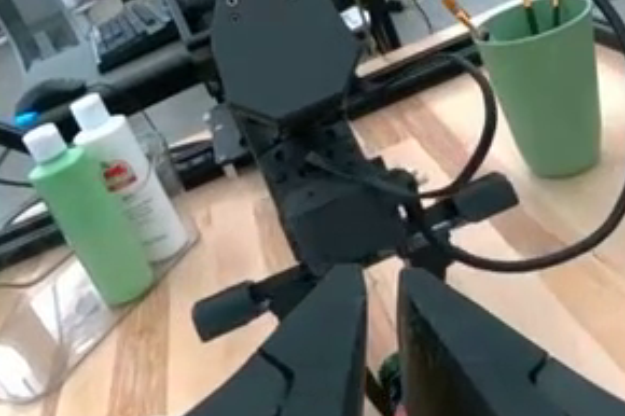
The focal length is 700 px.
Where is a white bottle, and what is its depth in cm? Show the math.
Pixel: (108, 141)
Opposite edges: (81, 100), (177, 251)
Apparent size = √((177 − 81)² + (251 − 100)²) = 179 px
Real size ≈ 16.4 cm
Depth = focal length × real size / apparent size = 700 × 16.4 / 179 = 64.1 cm
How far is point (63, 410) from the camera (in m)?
0.52
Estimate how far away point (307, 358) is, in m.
0.07
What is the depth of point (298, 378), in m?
0.07
